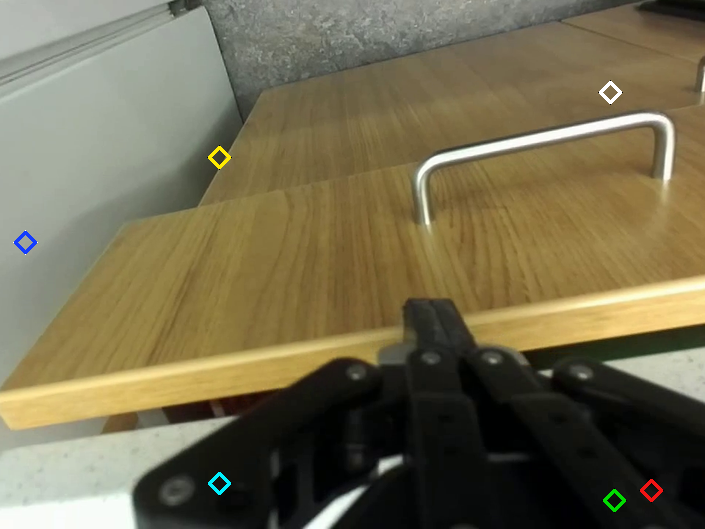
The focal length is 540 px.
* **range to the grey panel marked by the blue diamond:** 33.3 cm
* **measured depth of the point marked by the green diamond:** 7.7 cm
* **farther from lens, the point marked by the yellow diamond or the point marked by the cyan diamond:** The point marked by the yellow diamond
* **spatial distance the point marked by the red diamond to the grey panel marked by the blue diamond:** 35.9 cm
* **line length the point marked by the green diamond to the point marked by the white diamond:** 49.6 cm
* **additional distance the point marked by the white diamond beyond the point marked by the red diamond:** 41.4 cm
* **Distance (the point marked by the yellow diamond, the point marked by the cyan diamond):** 73.6 cm
